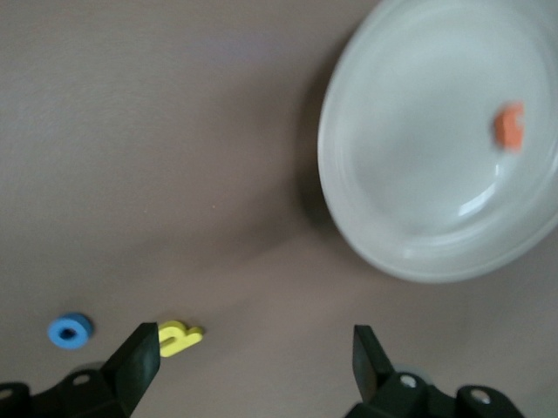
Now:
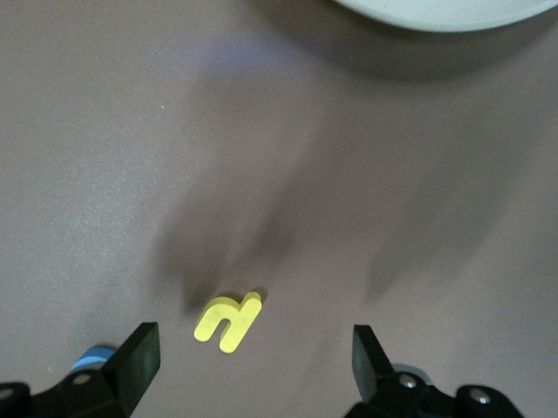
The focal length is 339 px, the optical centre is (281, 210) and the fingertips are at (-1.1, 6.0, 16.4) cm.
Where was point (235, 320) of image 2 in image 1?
[179, 340]
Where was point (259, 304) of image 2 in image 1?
[200, 337]
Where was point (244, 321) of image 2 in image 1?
[185, 343]
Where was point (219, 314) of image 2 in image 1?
[172, 333]
